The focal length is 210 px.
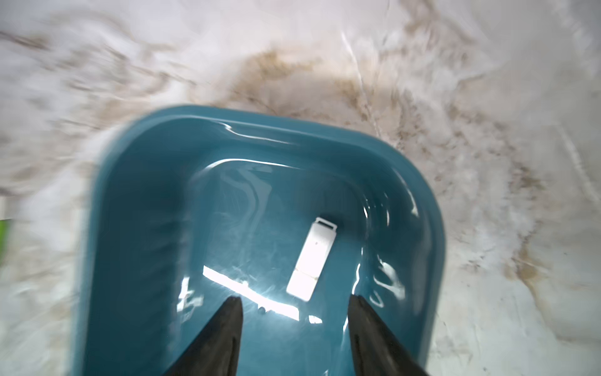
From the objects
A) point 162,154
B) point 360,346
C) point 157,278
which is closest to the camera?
point 360,346

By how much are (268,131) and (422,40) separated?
135 millimetres

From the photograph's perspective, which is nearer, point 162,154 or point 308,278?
point 162,154

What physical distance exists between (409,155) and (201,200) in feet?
0.512

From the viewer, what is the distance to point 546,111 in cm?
14.5

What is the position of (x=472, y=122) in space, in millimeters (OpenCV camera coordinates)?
(124, -42, 148)

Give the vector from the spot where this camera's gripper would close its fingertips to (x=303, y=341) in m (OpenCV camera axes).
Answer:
(0.005, 0.059, 0.064)

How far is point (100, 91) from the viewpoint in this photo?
6.45 inches

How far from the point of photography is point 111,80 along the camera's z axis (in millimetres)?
163

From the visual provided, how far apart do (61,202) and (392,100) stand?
0.887 feet

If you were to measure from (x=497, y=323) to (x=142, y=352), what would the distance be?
250mm

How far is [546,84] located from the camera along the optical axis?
14.4cm

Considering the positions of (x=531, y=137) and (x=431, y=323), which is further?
(x=531, y=137)

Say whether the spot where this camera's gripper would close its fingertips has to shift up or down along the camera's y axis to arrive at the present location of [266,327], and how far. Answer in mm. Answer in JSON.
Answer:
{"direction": "down", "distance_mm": 50}

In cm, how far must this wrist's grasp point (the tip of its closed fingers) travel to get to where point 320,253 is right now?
5.6

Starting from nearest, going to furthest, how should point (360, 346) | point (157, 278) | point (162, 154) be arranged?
1. point (360, 346)
2. point (162, 154)
3. point (157, 278)

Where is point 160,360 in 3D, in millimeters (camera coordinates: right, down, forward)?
(-103, 123, 159)

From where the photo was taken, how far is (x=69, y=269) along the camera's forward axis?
0.569 feet

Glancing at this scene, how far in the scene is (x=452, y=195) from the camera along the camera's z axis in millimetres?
152

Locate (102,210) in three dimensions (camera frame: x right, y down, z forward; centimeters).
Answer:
(-9.1, 1.0, 9.9)

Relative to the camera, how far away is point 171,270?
15.5 cm

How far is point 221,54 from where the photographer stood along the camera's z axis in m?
0.157

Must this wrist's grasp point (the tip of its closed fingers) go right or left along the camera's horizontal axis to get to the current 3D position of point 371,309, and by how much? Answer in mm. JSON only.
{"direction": "right", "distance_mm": 29}

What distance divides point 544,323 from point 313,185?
191mm

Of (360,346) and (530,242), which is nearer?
(360,346)

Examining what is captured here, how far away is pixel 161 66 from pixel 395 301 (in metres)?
0.218

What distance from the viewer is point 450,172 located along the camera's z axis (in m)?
0.151
